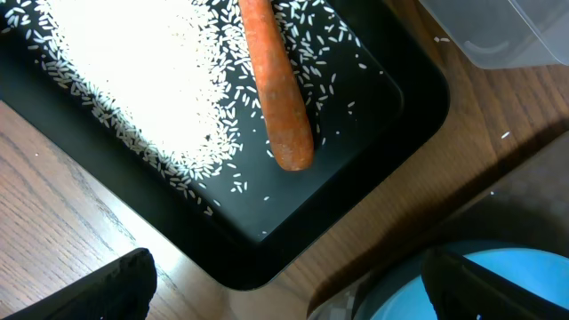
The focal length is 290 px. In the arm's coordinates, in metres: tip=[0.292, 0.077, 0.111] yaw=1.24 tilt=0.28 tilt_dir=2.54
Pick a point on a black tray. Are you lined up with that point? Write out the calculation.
Black tray: at (356, 169)
Where the gripper would land: (273, 176)
Gap right in the image ≈ 0.059 m
Gap up in the image ≈ 0.007 m
Image right, in the arm's axes = (cos(yaw), sin(yaw)) = (cos(1.24), sin(1.24)) = (0.325, 0.946)
Image up, in the arm's axes = (-sin(yaw), cos(yaw)) = (-0.946, 0.325)
Move = gap right * image right + gap up * image up = 0.059 * (0.325, 0.946) + 0.007 * (-0.946, 0.325) = (0.013, 0.058) m
Goal = tip + move = (0.292, 0.077) + (0.013, 0.058) = (0.305, 0.135) m
Distance to move = sqrt(0.013^2 + 0.058^2) = 0.059 m
Lined up (within 0.02 m)? 0.059 >= 0.02, so no
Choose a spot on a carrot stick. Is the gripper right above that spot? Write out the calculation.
Carrot stick: at (277, 89)
Where the gripper would land: (273, 176)
Gap right in the image ≈ 0.001 m
Gap up in the image ≈ 0.061 m
Image right, in the arm's axes = (cos(yaw), sin(yaw)) = (cos(1.24), sin(1.24)) = (0.325, 0.946)
Image up, in the arm's axes = (-sin(yaw), cos(yaw)) = (-0.946, 0.325)
Move = gap right * image right + gap up * image up = 0.001 * (0.325, 0.946) + 0.061 * (-0.946, 0.325) = (-0.057, 0.021) m
Goal = tip + move = (0.292, 0.077) + (-0.057, 0.021) = (0.235, 0.098) m
Distance to move = sqrt((-0.057)^2 + 0.021^2) = 0.061 m
Lined up (within 0.02 m)? 0.061 >= 0.02, so no
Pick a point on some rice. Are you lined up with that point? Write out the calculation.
Rice: at (133, 71)
Where the gripper would land: (273, 176)
Gap right in the image ≈ -0.094 m
Gap up in the image ≈ 0.073 m
Image right, in the arm's axes = (cos(yaw), sin(yaw)) = (cos(1.24), sin(1.24)) = (0.325, 0.946)
Image up, in the arm's axes = (-sin(yaw), cos(yaw)) = (-0.946, 0.325)
Move = gap right * image right + gap up * image up = -0.094 * (0.325, 0.946) + 0.073 * (-0.946, 0.325) = (-0.100, -0.065) m
Goal = tip + move = (0.292, 0.077) + (-0.100, -0.065) = (0.192, 0.012) m
Distance to move = sqrt((-0.100)^2 + (-0.065)^2) = 0.119 m
Lined up (within 0.02 m)? 0.119 >= 0.02, so no
